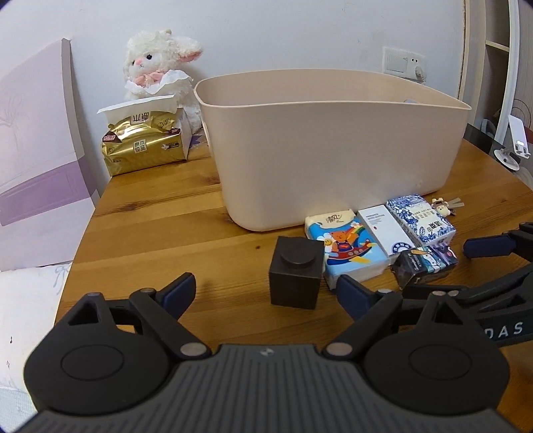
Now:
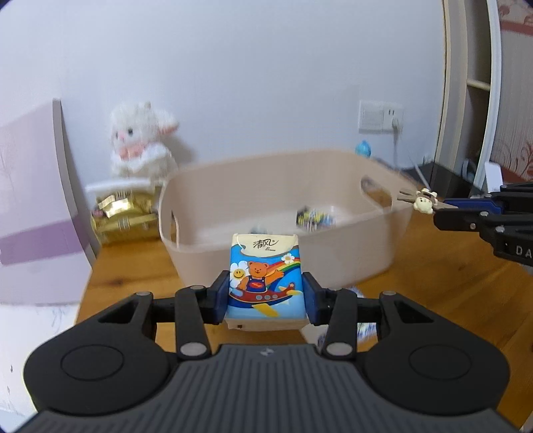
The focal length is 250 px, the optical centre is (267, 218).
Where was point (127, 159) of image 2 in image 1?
[144, 85]
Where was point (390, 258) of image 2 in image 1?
[445, 173]
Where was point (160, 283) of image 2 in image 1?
[184, 201]
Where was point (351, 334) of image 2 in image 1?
on the gripper
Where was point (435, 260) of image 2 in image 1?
[480, 189]
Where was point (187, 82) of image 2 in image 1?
[209, 16]
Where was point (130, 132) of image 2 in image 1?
[149, 57]
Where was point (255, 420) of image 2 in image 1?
on the gripper
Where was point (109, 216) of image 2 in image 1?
[122, 138]
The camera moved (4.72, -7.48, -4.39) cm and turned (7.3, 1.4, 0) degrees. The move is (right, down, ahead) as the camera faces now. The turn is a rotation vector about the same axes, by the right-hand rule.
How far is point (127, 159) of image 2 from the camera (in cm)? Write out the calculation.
Same point in image 1: (144, 85)
Lens distortion: too large to triangulate
Depth by eye ~ 43.2 cm
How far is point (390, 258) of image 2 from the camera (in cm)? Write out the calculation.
Same point in image 1: (445, 173)
Lens distortion: too large to triangulate
Depth by eye ~ 29.5 cm
